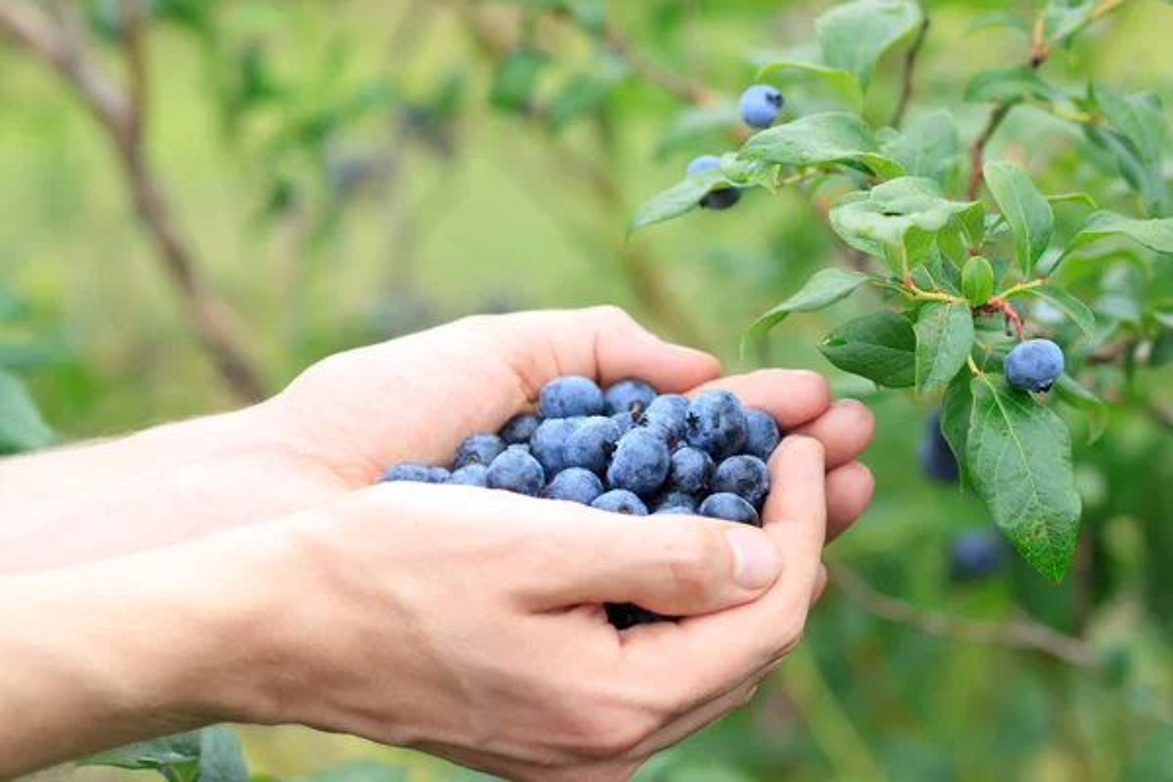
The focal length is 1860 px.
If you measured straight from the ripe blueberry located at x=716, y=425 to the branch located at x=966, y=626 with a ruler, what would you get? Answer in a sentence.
The straight-line distance between the ripe blueberry located at x=716, y=425 and the branch located at x=966, y=626 is 269 mm.
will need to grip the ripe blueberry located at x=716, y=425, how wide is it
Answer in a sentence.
To grasp the ripe blueberry located at x=716, y=425, the gripper must open about 17 mm.
